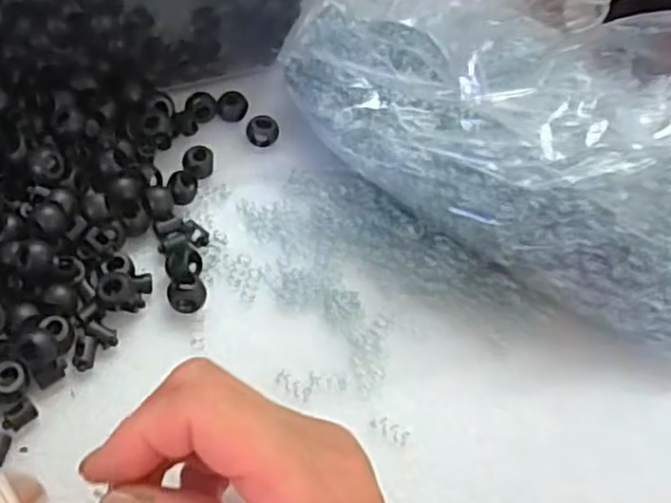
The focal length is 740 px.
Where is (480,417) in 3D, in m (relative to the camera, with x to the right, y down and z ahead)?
(0.058, 0.069, 0.350)

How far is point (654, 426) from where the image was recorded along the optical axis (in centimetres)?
36.9

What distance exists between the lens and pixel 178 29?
1.234ft

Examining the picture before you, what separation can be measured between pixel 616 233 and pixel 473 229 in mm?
56

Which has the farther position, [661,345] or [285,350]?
[661,345]

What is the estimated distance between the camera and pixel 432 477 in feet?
1.078

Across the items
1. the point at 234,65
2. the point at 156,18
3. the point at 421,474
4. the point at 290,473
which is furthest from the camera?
the point at 234,65

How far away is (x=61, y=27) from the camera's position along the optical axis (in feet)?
1.118

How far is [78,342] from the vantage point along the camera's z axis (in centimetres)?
31.6

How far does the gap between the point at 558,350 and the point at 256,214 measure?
15.0cm

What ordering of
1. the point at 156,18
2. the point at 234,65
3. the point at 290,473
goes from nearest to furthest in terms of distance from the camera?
the point at 290,473
the point at 156,18
the point at 234,65

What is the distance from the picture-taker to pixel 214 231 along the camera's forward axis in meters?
0.368

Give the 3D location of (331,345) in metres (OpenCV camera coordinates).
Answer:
(-0.004, 0.041, 0.346)

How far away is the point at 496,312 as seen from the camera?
373 mm

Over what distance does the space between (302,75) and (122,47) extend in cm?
9.7

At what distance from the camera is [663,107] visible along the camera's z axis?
34.5cm

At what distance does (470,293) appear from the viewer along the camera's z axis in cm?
37.3

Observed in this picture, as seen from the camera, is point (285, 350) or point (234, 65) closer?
point (285, 350)

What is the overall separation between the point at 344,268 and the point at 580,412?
11.5cm

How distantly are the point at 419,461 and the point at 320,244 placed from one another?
0.351 feet

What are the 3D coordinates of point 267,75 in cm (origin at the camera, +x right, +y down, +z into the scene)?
(-4.0, -10.3, 42.7)

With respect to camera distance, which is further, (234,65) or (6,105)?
(234,65)

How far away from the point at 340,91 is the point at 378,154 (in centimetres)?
4.4
